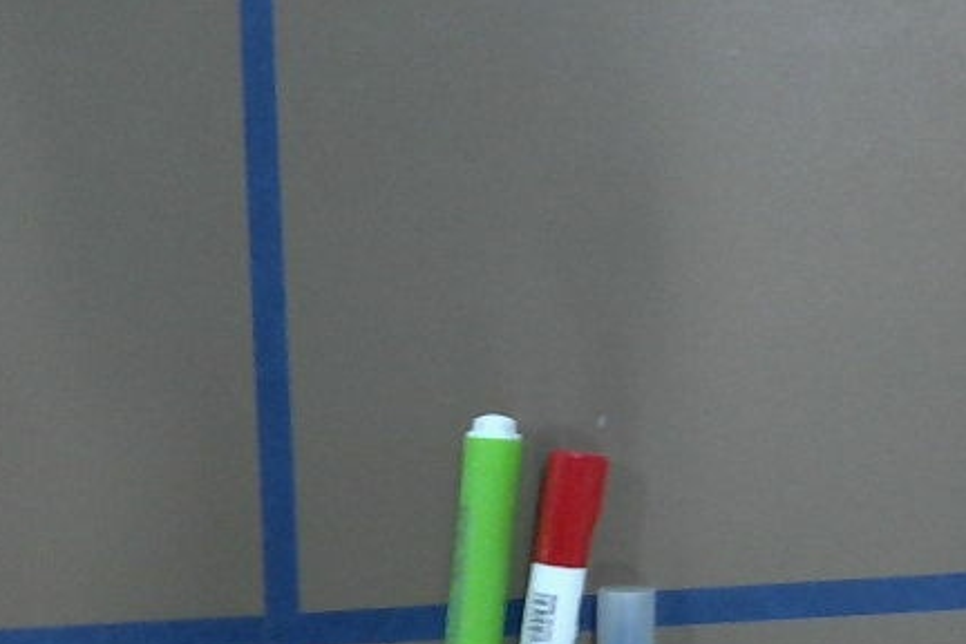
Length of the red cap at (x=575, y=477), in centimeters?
3.0 cm
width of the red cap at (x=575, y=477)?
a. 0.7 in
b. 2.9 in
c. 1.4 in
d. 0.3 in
a
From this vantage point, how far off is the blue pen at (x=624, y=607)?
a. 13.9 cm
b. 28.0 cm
b
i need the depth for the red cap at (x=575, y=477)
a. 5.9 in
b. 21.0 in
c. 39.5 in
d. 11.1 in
d
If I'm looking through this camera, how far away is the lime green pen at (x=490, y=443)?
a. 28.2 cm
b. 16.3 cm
a
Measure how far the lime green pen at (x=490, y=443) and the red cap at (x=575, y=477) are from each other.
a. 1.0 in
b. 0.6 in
a
